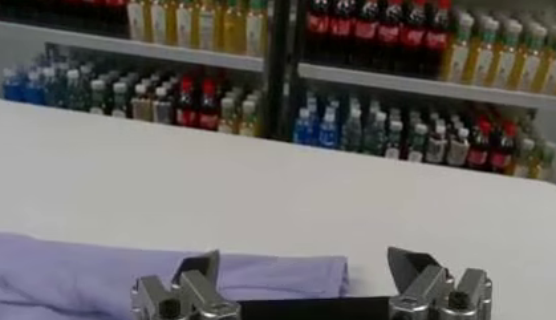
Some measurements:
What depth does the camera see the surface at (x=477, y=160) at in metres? 1.40
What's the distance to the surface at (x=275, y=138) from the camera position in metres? 1.38
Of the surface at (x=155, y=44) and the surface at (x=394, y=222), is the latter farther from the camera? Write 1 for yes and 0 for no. 0
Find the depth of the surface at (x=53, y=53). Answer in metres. 1.72
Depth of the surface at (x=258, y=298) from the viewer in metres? 0.34
